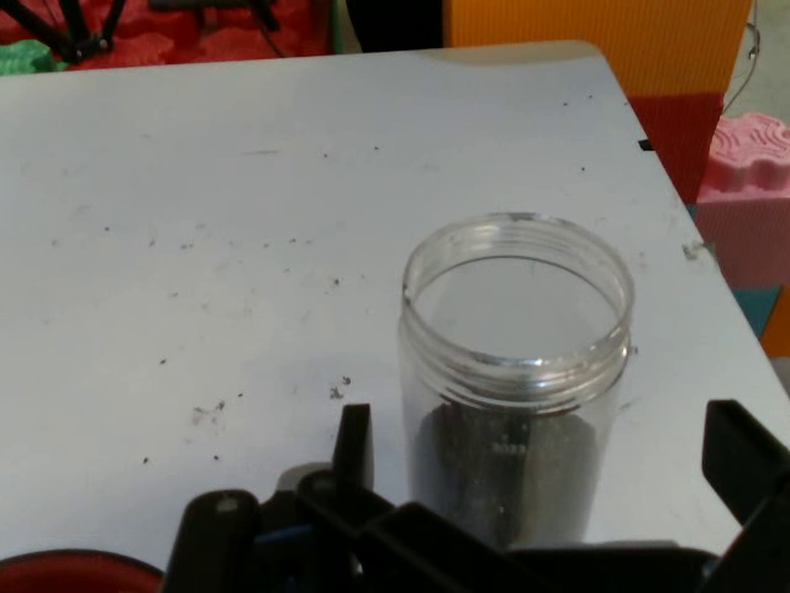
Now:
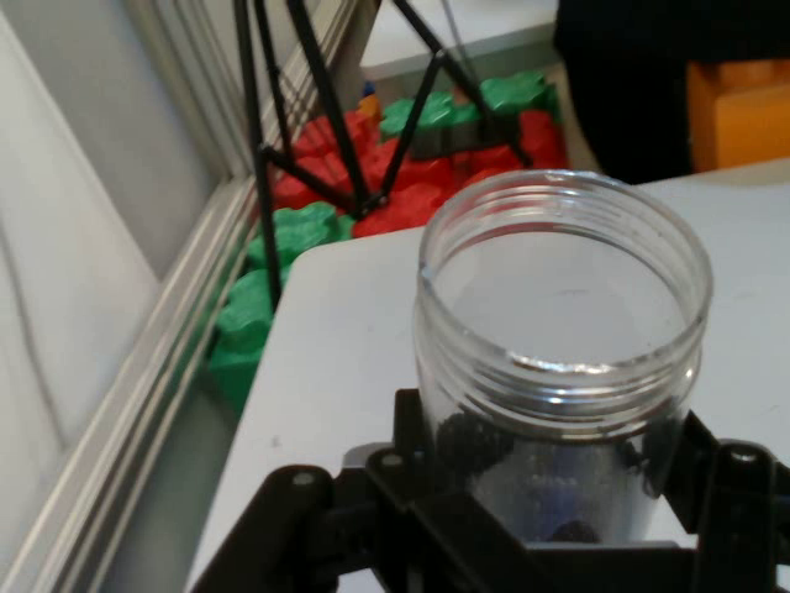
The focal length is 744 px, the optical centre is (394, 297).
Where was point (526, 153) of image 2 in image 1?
[275, 17]
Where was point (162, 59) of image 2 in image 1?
out of view
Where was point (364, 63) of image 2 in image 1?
out of view
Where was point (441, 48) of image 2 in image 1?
out of view
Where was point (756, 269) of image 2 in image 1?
[450, 140]
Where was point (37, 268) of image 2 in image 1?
out of view
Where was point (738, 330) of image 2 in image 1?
[416, 195]
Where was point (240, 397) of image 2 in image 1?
out of view
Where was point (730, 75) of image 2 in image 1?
out of view
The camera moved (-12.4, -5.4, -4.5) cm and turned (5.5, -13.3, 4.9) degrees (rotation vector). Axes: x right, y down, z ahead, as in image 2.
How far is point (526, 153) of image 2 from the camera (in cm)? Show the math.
In image 1: (275, 17)
Lens distortion: small
Corrected for the turn = (275, 17) rotated by (-5.5, 13.3, -4.9) degrees = (430, 102)
Shift in x = 430 − 526 = -96 px
Pixels from centre = 430 − 394 = 36 px
Depth = (focal length × move right − pixels from centre × move ahead) ÷ shift = (744 × (-12.4) − 36 × (-4.5)) ÷ (-96) = (-9225.6 − (-162)) ÷ (-96) = -9063.6 ÷ (-96) = 94.4 cm
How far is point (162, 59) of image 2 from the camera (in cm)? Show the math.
In image 1: out of view, so can't triangulate
Depth ≈ 98.2 cm
